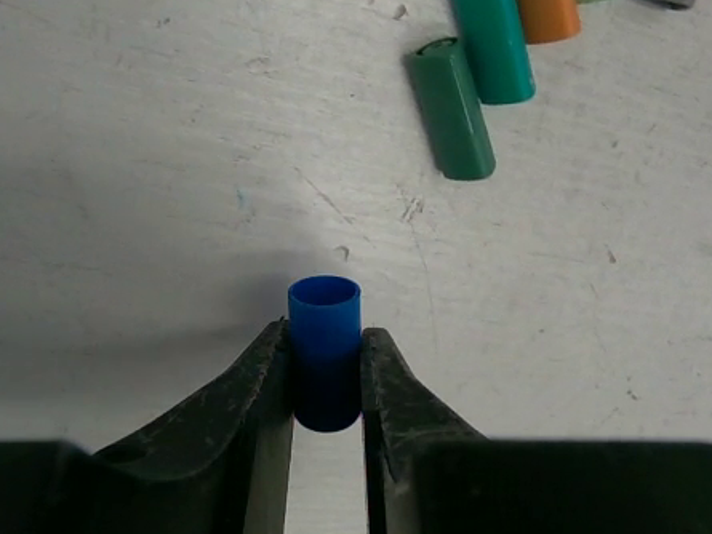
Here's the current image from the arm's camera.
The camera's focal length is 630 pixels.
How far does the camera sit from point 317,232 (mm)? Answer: That's 149 millimetres.
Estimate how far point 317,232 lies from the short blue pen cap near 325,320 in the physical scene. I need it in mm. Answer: roughly 31 millimetres
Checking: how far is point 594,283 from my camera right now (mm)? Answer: 183 millimetres or so.
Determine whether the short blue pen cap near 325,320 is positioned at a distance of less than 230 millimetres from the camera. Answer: Yes.
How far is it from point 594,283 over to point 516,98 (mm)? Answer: approx 70 millimetres
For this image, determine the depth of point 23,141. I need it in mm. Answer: I'd say 121 millimetres.
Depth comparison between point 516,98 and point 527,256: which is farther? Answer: point 527,256
